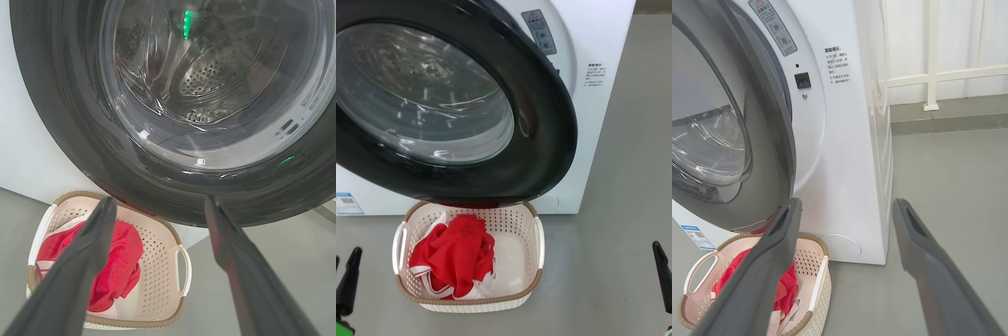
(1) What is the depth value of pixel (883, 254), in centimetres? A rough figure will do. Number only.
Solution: 54
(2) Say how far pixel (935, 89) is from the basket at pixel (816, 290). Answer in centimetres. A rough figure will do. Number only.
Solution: 116
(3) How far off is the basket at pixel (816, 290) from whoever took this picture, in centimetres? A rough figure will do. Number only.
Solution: 39
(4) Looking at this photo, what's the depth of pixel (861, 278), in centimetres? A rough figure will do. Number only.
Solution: 57
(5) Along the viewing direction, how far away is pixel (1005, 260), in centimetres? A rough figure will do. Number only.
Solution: 54
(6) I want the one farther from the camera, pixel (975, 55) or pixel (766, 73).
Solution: pixel (975, 55)
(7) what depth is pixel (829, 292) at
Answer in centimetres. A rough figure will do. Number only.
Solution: 49
